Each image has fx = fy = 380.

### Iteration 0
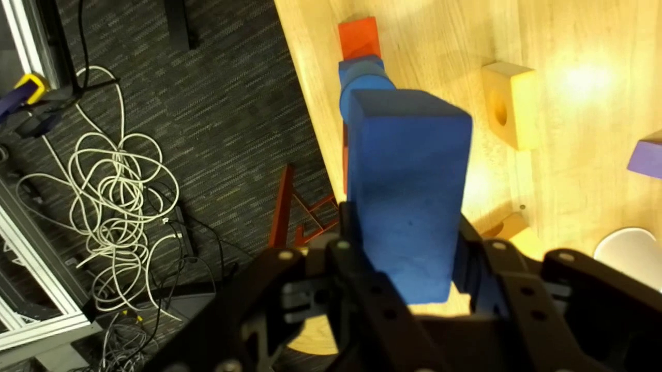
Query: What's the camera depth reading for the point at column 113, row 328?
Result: 1.80 m

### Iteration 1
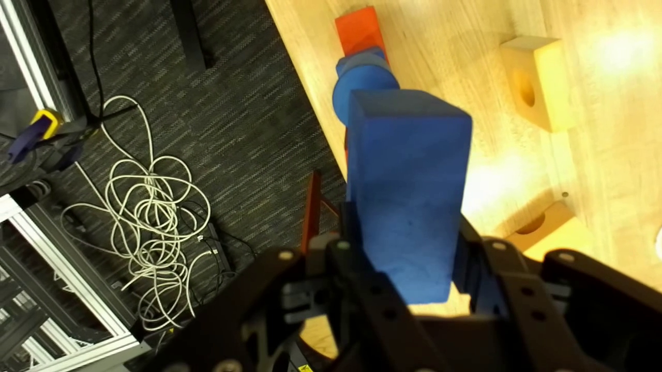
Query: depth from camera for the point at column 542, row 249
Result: 0.42 m
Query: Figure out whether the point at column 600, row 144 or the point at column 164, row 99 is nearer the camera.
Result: The point at column 600, row 144
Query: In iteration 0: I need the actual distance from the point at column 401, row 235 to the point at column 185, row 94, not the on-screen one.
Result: 1.41 m

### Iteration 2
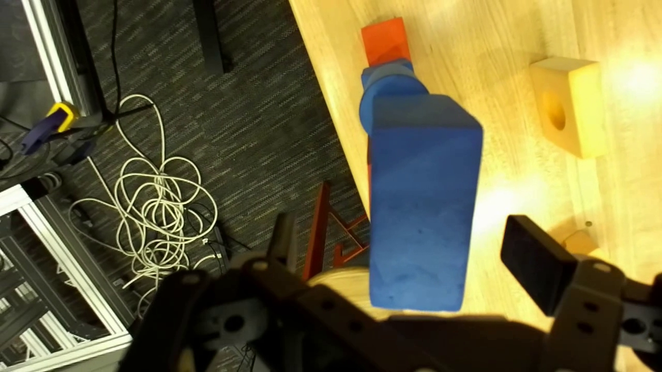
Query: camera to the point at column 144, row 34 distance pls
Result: 1.32 m
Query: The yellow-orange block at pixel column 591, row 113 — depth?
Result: 0.30 m
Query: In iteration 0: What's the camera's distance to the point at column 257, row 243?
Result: 1.67 m
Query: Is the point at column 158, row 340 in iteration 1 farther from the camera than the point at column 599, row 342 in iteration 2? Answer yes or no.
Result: Yes

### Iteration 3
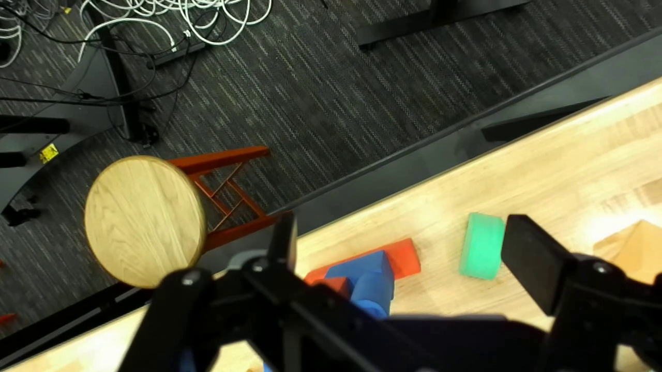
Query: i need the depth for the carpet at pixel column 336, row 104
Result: 1.48 m
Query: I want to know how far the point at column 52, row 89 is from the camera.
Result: 1.69 m
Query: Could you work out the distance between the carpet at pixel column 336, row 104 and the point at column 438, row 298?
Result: 1.09 m
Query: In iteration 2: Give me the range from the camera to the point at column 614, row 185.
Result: 0.40 m
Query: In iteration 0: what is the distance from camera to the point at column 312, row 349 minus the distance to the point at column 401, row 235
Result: 0.87 m
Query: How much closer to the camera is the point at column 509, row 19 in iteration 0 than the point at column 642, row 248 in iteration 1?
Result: 0.07 m
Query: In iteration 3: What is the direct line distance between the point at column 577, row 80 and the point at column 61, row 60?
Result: 2.09 m
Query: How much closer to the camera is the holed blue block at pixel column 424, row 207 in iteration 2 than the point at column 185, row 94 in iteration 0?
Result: 1.26 m
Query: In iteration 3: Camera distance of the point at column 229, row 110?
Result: 1.57 m
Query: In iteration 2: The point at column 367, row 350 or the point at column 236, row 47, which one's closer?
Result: The point at column 367, row 350
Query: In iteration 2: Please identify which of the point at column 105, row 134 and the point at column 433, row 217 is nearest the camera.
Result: The point at column 433, row 217
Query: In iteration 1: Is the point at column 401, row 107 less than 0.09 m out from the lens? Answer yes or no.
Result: No
